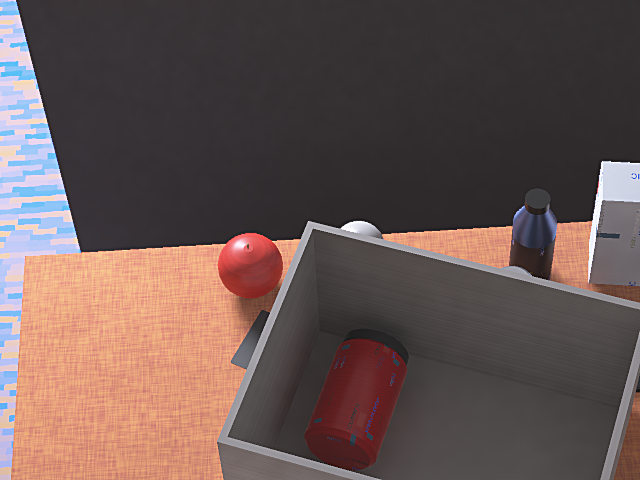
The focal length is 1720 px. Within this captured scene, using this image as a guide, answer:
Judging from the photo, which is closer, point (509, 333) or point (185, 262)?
point (509, 333)

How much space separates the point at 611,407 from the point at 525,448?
0.390ft

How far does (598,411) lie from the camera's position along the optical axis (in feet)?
6.73

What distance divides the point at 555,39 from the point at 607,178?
1.514 ft

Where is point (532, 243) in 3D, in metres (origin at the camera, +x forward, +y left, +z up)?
(2.073, -0.256, -0.004)

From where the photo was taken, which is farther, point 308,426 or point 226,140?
point 226,140

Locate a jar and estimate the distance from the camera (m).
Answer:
(357, 400), 1.972 m

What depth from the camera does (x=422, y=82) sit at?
8.242 ft

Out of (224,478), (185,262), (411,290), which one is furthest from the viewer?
(185,262)

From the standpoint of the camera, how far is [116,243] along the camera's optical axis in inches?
110.16

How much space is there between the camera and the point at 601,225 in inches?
81.19

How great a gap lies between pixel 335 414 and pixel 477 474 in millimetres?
188

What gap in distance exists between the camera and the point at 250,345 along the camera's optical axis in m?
2.13

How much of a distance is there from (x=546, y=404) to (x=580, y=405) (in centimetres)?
4.0

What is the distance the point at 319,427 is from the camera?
1961 millimetres

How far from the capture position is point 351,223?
2158 mm

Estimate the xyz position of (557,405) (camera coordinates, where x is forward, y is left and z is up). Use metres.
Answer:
(2.059, -0.285, -0.198)

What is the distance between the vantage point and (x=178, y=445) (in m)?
2.05
